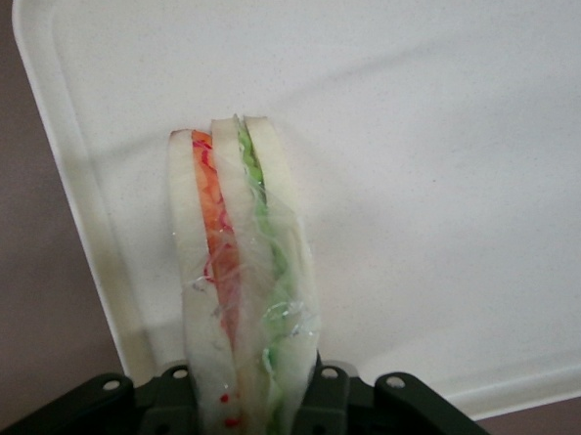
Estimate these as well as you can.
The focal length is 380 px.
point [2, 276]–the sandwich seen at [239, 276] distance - 151 millimeters
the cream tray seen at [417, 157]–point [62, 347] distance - 212 millimeters
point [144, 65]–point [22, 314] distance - 144 millimeters
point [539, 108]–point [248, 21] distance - 150 millimeters
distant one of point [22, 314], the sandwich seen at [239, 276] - point [22, 314]
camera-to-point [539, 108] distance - 190 millimeters
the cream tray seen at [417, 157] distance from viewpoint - 192 millimeters
